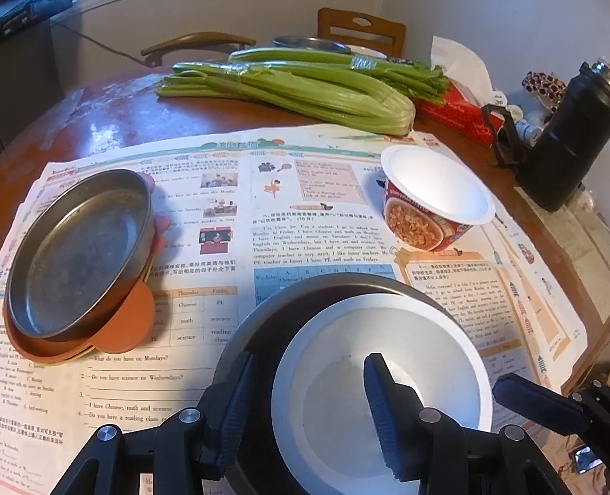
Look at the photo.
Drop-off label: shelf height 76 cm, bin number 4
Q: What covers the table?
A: Printed newspaper-like sheets cover part of the wooden table.
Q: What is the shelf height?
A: 76 cm
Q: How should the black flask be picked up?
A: By its handle, keeping it upright.
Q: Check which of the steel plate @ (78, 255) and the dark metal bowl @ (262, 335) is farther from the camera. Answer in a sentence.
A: Of the steel plate @ (78, 255) and the dark metal bowl @ (262, 335), the one farther from the camera is the steel plate.
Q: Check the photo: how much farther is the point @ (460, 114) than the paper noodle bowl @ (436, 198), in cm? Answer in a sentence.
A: Relative to the camera, the point @ (460, 114) is deeper than the paper noodle bowl @ (436, 198) by 14.9 cm.
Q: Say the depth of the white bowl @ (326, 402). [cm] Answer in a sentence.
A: Measured from the camera, the white bowl @ (326, 402) is 12.7 cm away.
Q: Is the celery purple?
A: No, it's green.
